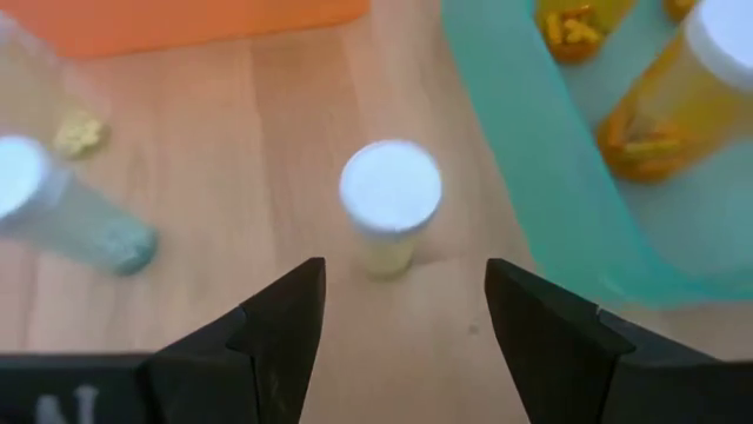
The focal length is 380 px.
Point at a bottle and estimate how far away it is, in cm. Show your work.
Position in the image: (680, 113)
Opposite edges: (653, 63), (741, 135)
Size in pixels = √((741 − 653)² + (135 − 63)²) = 114 px
True size ≈ 3.8 cm
Depth = focal length × true size / size in pixels = 380 × 3.8 / 114 = 12.7 cm
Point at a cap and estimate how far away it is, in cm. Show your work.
Position in the image: (391, 180)
Opposite edges: (340, 188), (441, 188)
Size in pixels = 441 − 340 = 101 px
True size ≈ 2.6 cm
Depth = focal length × true size / size in pixels = 380 × 2.6 / 101 = 9.8 cm
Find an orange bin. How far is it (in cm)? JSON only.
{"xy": [87, 27], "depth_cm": 17.6}
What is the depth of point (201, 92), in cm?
18.7
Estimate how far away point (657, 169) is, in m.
0.156
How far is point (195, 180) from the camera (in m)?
0.168
